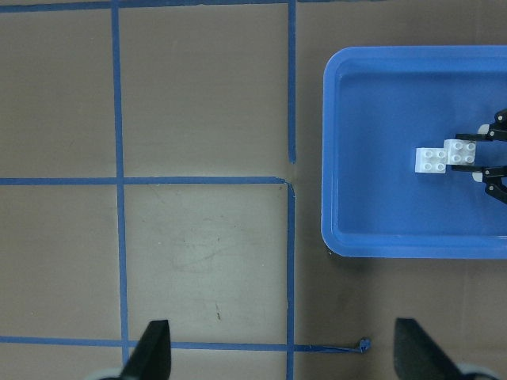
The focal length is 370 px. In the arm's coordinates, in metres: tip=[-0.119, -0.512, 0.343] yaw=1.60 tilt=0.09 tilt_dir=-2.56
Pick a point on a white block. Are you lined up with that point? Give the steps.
White block: pixel (430, 158)
Spot straight below the gripper: (279, 223)
Offset right in the image ≈ 0.196 m
Offset up in the image ≈ 0.083 m
Image right, in the arm's axes = (cos(yaw), sin(yaw)) = (cos(1.60), sin(1.60)) = (-0.029, 1.000)
Image up, in the arm's axes = (-sin(yaw), cos(yaw)) = (-1.000, -0.029)
Move = offset right × image right + offset up × image up = 0.196 × (-0.029, 1.000) + 0.083 × (-1.000, -0.029) = (-0.089, 0.194) m
Goal = tip + move = (-0.119, -0.512) + (-0.089, 0.194) = (-0.208, -0.318) m
Length of the move = √((-0.089)² + 0.194²) = 0.213 m
Lined up (within 0.02 m)? 0.213 ≥ 0.02, so no
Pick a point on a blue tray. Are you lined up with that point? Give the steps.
Blue tray: pixel (398, 99)
Spot straight below the gripper: (279, 223)
Offset right in the image ≈ 0.162 m
Offset up in the image ≈ 0.164 m
Image right, in the arm's axes = (cos(yaw), sin(yaw)) = (cos(1.60), sin(1.60)) = (-0.029, 1.000)
Image up, in the arm's axes = (-sin(yaw), cos(yaw)) = (-1.000, -0.029)
Move = offset right × image right + offset up × image up = 0.162 × (-0.029, 1.000) + 0.164 × (-1.000, -0.029) = (-0.169, 0.157) m
Goal = tip + move = (-0.119, -0.512) + (-0.169, 0.157) = (-0.288, -0.355) m
Length of the move = √((-0.169)² + 0.157²) = 0.231 m
Lined up (within 0.02 m)? 0.231 ≥ 0.02, so no
